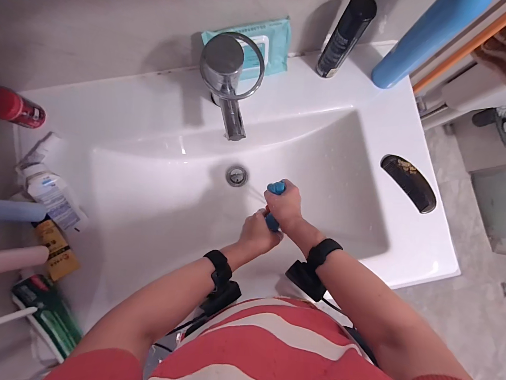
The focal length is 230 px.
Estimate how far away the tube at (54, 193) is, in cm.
44.0
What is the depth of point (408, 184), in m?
0.478
